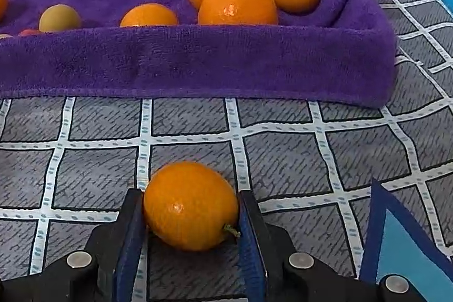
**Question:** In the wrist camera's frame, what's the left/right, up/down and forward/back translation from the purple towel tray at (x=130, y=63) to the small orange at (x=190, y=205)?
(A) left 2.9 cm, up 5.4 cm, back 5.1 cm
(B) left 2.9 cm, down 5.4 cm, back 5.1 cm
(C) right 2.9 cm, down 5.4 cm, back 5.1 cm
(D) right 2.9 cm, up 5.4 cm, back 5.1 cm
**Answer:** (C)

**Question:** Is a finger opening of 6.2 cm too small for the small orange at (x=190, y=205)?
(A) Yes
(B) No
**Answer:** (B)

